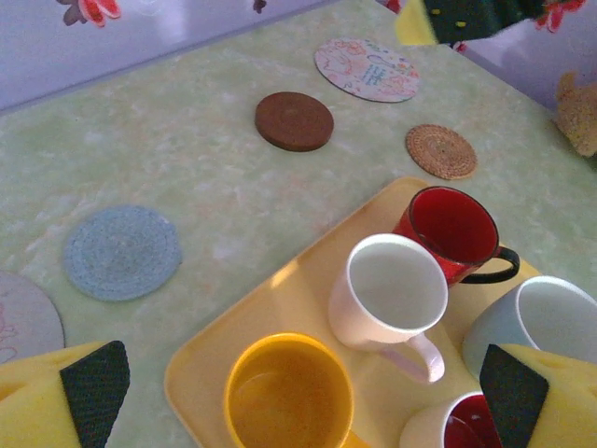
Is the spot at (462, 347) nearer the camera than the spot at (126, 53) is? yes
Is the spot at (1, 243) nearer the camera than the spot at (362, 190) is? yes
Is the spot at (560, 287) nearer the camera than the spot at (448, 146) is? yes
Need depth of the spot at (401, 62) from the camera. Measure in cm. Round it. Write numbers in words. sixty-five centimetres
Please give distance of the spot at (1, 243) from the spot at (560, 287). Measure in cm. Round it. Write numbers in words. fifty-one centimetres
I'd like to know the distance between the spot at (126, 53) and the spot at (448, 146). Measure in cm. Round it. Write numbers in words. forty-nine centimetres
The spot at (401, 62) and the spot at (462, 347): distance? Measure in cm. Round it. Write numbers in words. fifty centimetres
